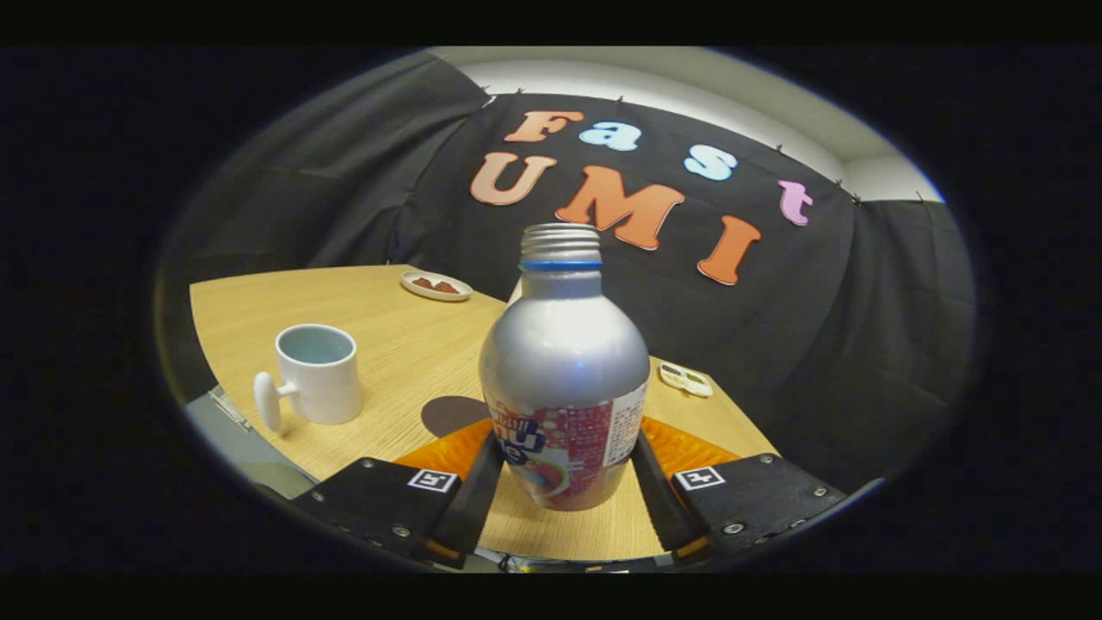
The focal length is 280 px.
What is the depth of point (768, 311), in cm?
77.1
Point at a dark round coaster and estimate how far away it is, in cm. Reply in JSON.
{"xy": [449, 414], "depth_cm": 29.2}
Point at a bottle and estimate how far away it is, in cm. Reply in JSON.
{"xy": [564, 362], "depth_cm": 8.8}
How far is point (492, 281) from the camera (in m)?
1.000
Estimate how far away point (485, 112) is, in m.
0.914
